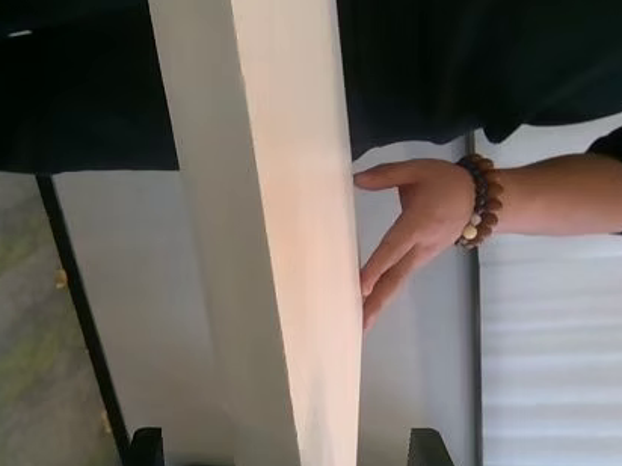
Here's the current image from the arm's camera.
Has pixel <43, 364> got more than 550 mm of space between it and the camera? Yes.
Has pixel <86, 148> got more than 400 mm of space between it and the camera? Yes.
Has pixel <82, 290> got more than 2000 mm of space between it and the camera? No.
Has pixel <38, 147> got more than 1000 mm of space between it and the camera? No.
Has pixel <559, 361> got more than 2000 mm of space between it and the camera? No.
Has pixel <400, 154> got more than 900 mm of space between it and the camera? Yes.
